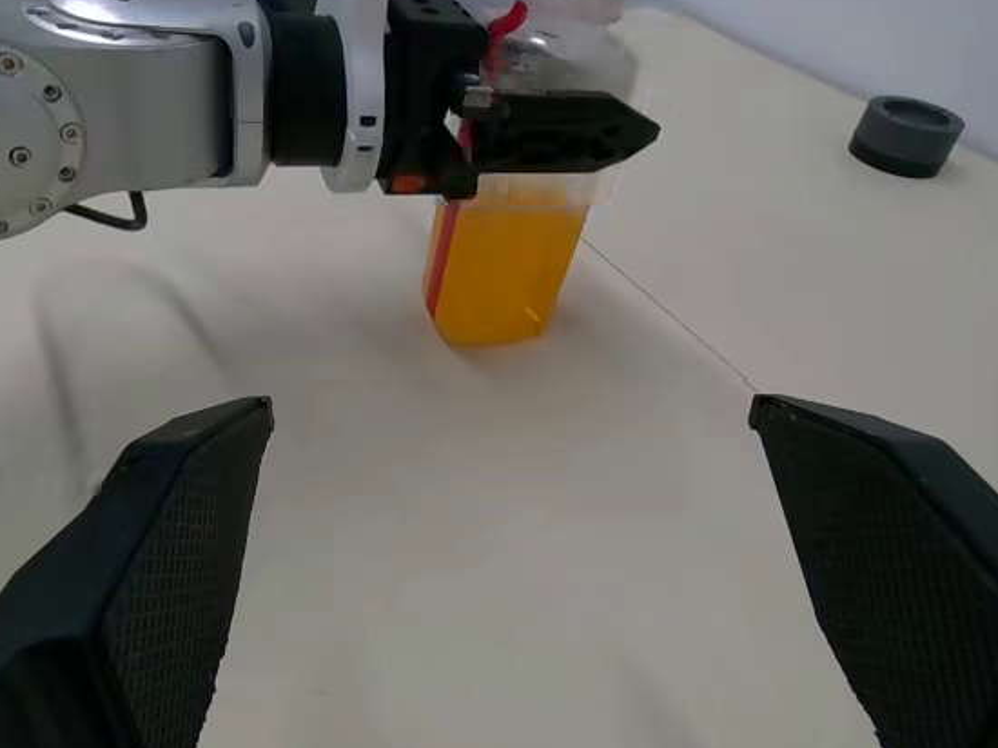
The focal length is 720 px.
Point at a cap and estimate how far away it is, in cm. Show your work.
Position in the image: (908, 137)
Edges: (863, 115), (948, 157)
Span in pixels = √((948 − 863)² + (157 − 115)²) = 95 px
True span ≈ 6.1 cm
Distance from the camera = focal length × true span ÷ span in pixels = 720 × 6.1 ÷ 95 = 46.2 cm
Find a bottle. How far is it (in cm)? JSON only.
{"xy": [505, 246], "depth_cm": 28.2}
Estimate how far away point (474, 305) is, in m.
0.304
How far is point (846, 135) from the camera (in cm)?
53.1
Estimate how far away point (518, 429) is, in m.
0.282
